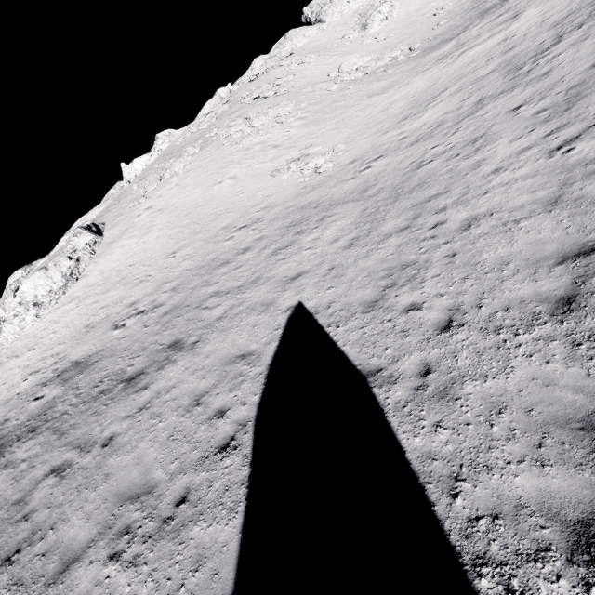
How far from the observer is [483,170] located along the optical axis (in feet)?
36.8

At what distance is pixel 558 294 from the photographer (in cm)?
621

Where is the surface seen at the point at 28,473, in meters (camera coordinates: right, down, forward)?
(-8.67, 5.67, 9.58)

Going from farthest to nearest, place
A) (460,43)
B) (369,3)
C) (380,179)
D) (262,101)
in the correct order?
(369,3), (262,101), (460,43), (380,179)

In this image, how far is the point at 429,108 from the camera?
19109mm

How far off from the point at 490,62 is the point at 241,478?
26.5m

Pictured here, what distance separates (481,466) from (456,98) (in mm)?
20941

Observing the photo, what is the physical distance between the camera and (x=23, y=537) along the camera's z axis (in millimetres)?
7438

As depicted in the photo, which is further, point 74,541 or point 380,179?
point 380,179

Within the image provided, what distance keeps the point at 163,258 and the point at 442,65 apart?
2634 cm

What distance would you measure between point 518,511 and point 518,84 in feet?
63.5

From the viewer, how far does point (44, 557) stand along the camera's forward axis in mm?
6680

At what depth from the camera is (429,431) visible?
5293 mm

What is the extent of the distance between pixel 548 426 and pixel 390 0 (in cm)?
6567

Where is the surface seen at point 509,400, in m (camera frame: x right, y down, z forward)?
(3.66, 1.77, 5.12)

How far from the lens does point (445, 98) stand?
1884cm

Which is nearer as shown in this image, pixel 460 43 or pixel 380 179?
pixel 380 179

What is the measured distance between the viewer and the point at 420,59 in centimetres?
2767

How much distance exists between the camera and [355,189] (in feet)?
51.4

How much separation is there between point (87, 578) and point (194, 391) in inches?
169

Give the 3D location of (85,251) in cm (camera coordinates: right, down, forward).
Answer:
(-1821, -394, 2550)

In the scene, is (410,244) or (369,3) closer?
(410,244)

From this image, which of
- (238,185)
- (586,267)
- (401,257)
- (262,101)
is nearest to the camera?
(586,267)
